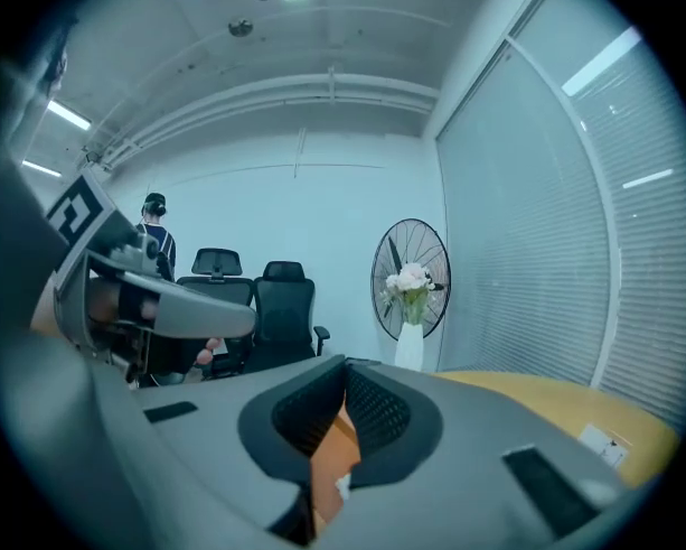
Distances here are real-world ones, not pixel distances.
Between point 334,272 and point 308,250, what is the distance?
0.320 metres

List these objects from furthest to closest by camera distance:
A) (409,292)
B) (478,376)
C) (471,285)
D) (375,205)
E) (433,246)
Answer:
(375,205) > (471,285) > (433,246) > (478,376) > (409,292)

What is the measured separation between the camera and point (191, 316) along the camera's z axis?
0.285ft

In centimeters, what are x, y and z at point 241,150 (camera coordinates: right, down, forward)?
(-122.4, -148.5, 156.0)

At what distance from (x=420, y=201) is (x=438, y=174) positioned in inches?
12.38

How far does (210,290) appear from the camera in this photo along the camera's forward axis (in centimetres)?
95.6

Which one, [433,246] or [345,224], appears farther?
[345,224]

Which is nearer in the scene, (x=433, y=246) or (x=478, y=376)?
(x=478, y=376)

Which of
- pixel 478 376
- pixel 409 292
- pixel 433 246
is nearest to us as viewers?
pixel 409 292

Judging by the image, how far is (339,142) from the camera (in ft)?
5.139

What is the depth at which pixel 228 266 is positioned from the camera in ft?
3.534

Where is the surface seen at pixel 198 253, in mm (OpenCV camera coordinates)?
(-1015, -146, 970)

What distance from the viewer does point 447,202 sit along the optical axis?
1.246 meters

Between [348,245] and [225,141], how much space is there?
2.136 m

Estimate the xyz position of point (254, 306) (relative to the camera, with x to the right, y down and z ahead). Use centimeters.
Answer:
(-81.7, 29.2, 144.6)

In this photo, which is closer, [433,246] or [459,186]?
[433,246]

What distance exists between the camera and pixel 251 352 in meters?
1.188

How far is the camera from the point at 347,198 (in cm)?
155.1

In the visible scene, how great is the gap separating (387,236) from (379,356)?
113.1cm

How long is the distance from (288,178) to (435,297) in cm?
170.2

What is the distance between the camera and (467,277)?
102.7 centimetres

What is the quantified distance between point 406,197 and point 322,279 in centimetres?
115.8

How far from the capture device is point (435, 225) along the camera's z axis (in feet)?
4.569
